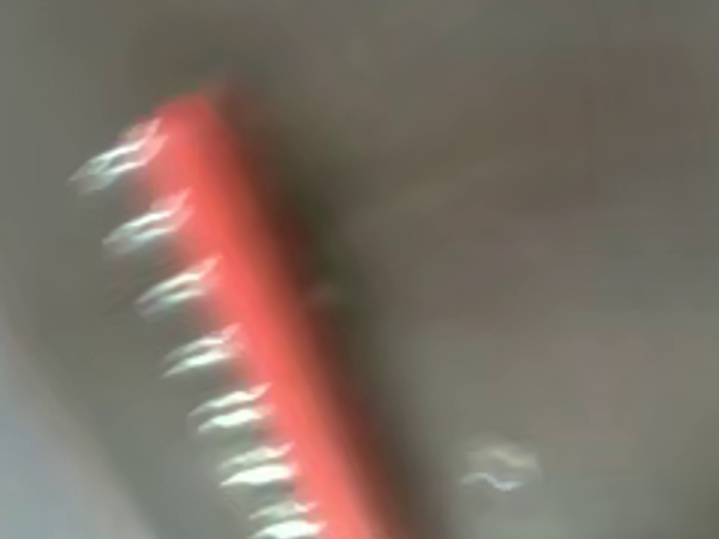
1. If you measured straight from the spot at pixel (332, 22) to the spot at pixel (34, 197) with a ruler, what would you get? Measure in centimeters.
About 6.7 centimetres apart.
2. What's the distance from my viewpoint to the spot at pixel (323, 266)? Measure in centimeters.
Around 19.8 centimetres.
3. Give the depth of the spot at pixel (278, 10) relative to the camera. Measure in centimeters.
Roughly 18.6 centimetres from the viewpoint.
